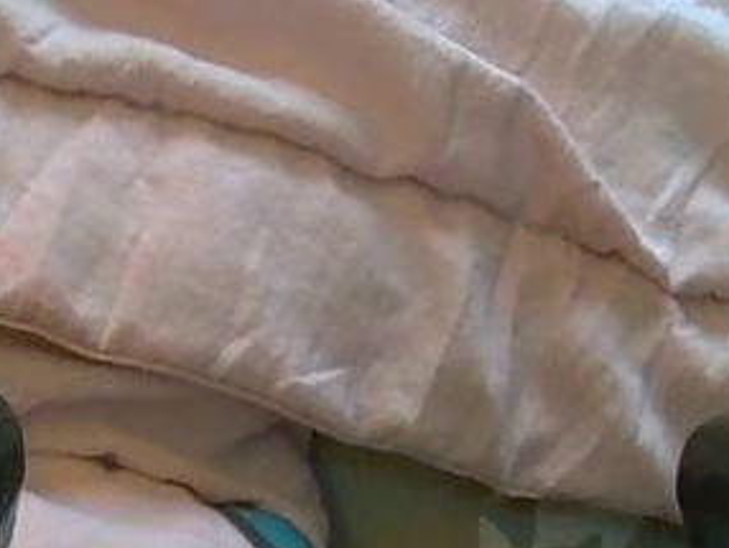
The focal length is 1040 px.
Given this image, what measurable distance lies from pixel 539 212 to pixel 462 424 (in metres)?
0.05

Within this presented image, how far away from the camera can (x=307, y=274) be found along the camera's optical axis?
0.642 feet

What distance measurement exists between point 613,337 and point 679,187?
0.04m

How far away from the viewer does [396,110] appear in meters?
0.21

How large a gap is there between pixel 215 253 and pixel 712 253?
4.11 inches

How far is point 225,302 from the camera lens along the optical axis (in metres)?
0.19

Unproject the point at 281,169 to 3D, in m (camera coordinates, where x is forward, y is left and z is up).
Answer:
(0.200, 0.017, 0.020)

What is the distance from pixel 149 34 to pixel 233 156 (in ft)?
0.10

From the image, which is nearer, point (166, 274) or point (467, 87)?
point (166, 274)

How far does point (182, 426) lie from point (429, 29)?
0.315 feet

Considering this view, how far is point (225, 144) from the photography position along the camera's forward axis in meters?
0.20

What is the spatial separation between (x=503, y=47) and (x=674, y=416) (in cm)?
8.6

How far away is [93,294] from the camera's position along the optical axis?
0.18 m

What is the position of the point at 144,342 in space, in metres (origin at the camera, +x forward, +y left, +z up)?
(0.179, 0.039, -0.012)

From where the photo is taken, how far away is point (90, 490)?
175 mm

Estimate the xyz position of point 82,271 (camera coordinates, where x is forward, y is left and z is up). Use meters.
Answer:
(0.178, 0.050, 0.000)

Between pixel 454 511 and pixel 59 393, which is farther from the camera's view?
pixel 454 511

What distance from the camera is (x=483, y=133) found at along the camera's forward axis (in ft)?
0.70

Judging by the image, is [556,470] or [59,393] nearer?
[59,393]

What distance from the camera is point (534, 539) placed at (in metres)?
0.23

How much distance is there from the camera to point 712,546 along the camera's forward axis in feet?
0.32
